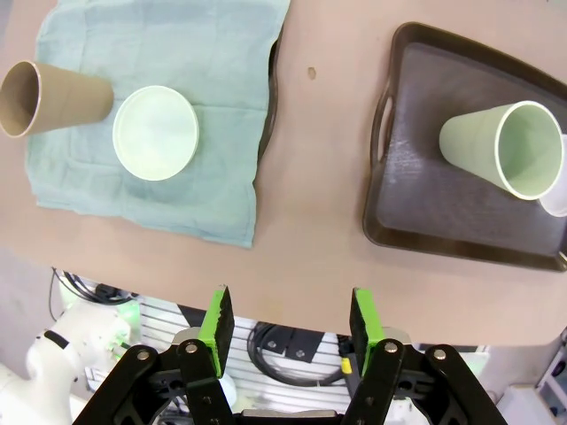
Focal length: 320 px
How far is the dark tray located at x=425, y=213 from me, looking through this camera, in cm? about 40.2 cm
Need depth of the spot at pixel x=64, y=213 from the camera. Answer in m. about 0.452 m
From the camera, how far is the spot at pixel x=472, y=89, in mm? about 352 mm
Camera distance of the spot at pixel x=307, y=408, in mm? about 695 mm
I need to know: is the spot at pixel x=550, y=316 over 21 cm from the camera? yes
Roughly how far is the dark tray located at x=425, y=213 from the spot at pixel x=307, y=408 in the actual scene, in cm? about 57.0 cm
